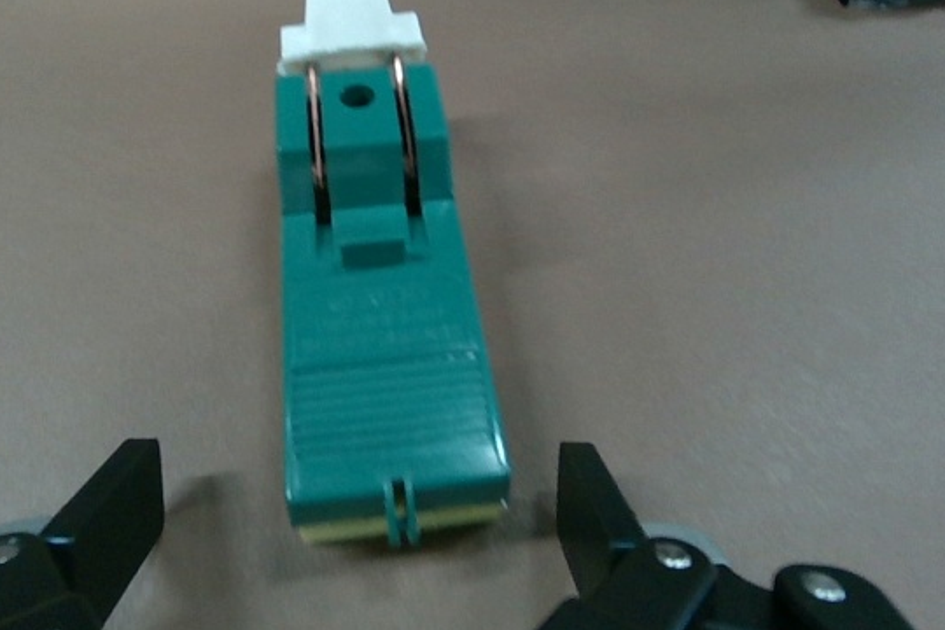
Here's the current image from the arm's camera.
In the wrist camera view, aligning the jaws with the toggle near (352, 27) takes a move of 0.1 inches left and 4.4 inches up.
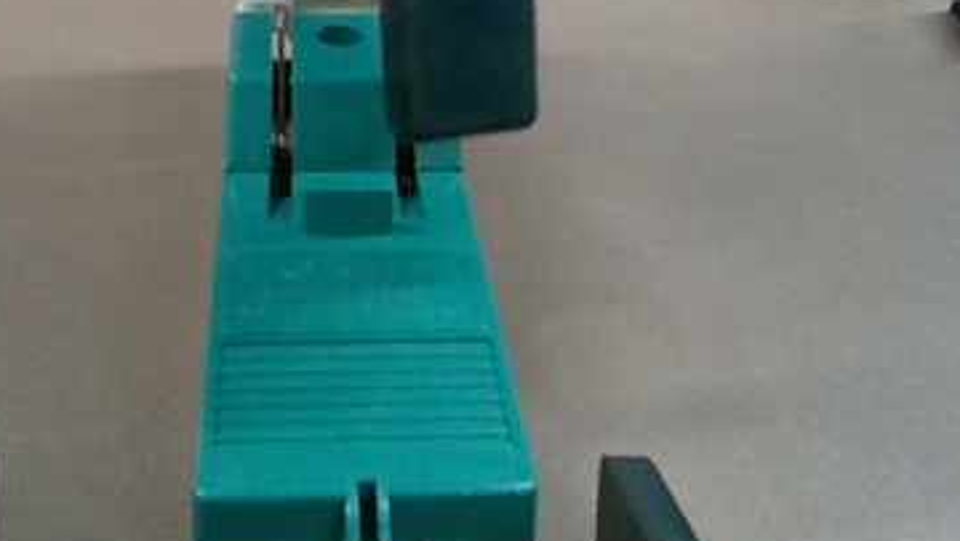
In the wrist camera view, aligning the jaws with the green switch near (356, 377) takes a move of 0.4 inches right and 1.1 inches up.
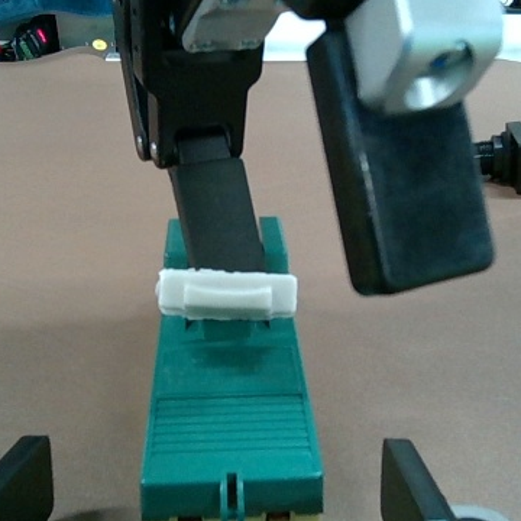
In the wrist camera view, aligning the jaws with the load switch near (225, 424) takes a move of 0.1 inches right and 0.9 inches up.
